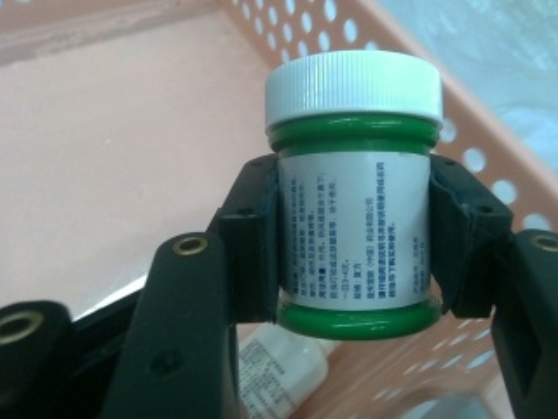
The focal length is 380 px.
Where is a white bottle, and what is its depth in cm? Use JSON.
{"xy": [281, 355], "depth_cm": 13.0}
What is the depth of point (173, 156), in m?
0.19
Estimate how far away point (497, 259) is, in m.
0.08
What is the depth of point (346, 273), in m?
0.09
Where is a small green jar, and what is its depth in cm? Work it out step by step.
Pixel: (353, 100)
Opposite edges: (353, 51), (353, 339)
Apparent size = 339 − 51 = 288 px
Actual size ≈ 6.4 cm
Depth = focal length × actual size / apparent size = 380 × 6.4 / 288 = 8.4 cm
